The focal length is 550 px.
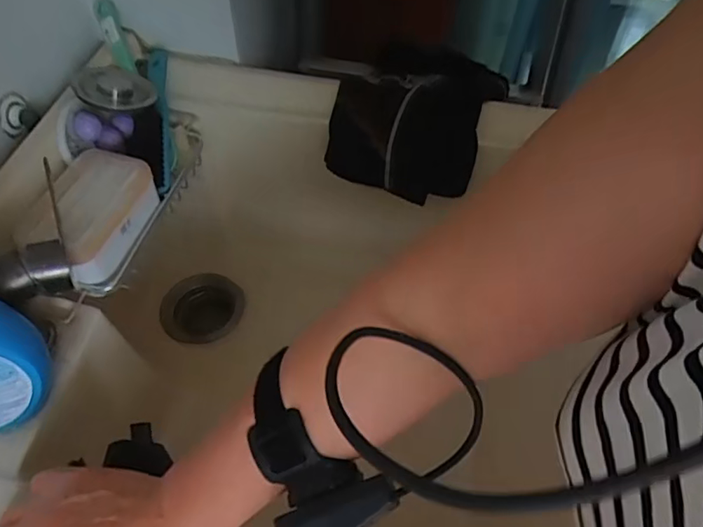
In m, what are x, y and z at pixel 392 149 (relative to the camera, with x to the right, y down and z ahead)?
(0.044, -0.123, 0.593)

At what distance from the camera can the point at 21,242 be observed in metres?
0.480

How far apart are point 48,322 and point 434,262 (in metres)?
0.380

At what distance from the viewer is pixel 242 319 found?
0.729 metres

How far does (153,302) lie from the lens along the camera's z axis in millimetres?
762

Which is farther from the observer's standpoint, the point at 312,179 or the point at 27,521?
the point at 312,179

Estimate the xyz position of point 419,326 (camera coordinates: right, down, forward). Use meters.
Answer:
(0.035, 0.032, 0.281)

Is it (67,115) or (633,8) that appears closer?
(67,115)

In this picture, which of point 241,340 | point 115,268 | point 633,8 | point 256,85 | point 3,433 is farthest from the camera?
point 633,8

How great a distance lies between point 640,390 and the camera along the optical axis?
22.4 centimetres

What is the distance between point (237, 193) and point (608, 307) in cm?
53.6

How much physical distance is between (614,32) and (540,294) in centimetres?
220.6

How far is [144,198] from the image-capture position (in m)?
0.547

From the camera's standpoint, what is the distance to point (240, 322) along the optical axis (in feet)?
2.387

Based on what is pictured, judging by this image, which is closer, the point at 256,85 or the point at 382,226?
the point at 256,85

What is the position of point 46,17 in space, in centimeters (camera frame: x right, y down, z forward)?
(-35.9, -29.0, 64.3)

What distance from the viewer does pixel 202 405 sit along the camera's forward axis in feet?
2.196

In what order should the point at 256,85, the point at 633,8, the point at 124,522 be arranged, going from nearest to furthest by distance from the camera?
the point at 124,522
the point at 256,85
the point at 633,8

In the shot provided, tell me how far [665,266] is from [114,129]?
53.5 centimetres

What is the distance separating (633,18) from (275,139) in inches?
81.33

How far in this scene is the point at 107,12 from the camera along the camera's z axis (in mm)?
608

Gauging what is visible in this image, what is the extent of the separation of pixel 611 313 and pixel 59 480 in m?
0.346

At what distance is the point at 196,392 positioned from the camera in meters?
0.672
